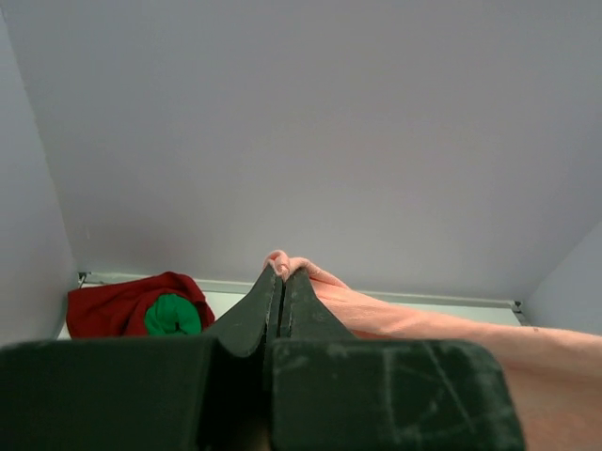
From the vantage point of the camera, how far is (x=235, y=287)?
2.910 feet

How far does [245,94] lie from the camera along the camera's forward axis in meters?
0.608

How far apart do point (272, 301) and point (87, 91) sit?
637 mm

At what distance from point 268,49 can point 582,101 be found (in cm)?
56.6

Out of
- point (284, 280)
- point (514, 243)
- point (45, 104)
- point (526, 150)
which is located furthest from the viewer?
point (514, 243)

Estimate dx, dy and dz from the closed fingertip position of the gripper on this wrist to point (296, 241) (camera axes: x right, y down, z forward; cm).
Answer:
(-1.0, 0.7, 68.3)

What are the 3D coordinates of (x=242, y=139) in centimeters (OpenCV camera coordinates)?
(-11.0, -16.4, 66.1)

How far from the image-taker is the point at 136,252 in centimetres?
81.7

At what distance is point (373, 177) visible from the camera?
734 mm

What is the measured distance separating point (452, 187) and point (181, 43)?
0.575 m

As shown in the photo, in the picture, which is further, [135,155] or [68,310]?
[68,310]

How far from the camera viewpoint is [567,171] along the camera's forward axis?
76.1 cm

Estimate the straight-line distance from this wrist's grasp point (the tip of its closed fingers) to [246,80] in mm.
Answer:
521

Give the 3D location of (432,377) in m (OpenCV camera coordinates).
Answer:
(0.011, 0.013, 0.032)

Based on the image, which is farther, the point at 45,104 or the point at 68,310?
the point at 68,310

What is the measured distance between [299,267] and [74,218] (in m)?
0.765

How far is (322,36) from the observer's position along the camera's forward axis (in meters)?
0.557

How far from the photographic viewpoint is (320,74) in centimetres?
59.6

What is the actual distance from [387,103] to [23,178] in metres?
0.613

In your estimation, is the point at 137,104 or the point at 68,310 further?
the point at 68,310

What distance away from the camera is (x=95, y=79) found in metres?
0.574

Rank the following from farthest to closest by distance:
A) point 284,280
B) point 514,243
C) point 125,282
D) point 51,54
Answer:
point 514,243 > point 125,282 > point 51,54 > point 284,280

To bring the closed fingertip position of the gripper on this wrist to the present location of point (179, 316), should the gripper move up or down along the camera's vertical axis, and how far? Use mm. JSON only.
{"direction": "down", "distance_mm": 144}

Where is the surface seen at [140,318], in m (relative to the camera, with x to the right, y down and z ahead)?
(-0.295, 0.158, 0.662)

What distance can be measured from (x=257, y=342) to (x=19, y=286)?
710mm

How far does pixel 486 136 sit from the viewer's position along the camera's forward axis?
0.692 meters

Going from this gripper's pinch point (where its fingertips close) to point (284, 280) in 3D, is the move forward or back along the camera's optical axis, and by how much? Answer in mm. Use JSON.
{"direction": "back", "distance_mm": 28}
